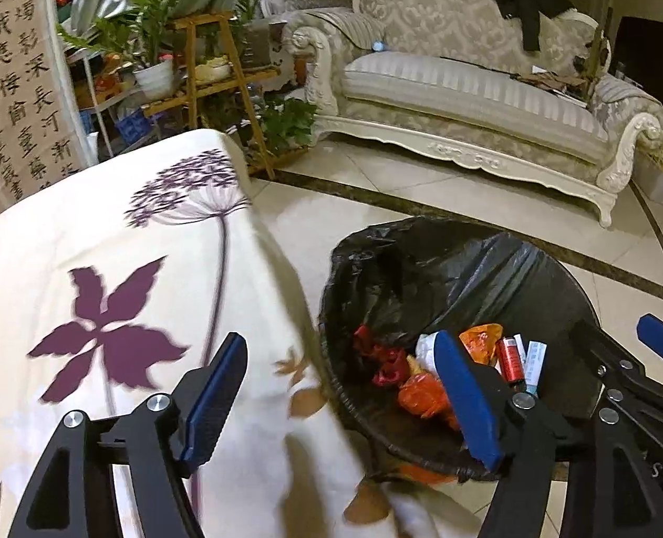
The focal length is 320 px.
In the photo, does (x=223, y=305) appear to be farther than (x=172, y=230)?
No

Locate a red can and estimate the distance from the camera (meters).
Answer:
[509, 358], 0.279 meters

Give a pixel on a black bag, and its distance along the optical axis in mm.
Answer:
[446, 265], 346 mm

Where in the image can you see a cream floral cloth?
[89, 281]

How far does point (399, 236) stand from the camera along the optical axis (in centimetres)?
32.5

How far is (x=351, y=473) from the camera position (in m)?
0.117

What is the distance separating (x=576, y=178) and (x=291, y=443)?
1577 millimetres

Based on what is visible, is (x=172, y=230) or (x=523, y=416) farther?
(x=172, y=230)

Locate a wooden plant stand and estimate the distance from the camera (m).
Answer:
(210, 82), 0.967 m

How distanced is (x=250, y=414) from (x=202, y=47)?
1.243 metres

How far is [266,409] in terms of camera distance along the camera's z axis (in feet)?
0.450

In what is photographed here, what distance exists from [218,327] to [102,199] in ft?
0.738

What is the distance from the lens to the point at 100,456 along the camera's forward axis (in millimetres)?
58

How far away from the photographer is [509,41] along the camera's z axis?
4.118 feet

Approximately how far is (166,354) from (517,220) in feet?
4.532

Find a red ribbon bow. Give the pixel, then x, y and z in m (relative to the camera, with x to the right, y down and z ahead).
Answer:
(383, 360), at (0.048, 0.086, 0.291)

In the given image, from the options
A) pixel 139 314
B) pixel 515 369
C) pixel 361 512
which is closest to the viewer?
pixel 361 512

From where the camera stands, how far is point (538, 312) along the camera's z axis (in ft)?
0.964

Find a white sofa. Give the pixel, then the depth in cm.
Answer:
[473,103], 109.9 cm

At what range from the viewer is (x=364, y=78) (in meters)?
1.222

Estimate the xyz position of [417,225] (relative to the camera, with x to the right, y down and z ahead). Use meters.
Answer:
(0.092, -0.046, 0.336)

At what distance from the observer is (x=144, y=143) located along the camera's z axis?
1183mm

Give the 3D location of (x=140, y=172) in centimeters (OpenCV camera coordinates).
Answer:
(-20.7, -10.1, 29.2)
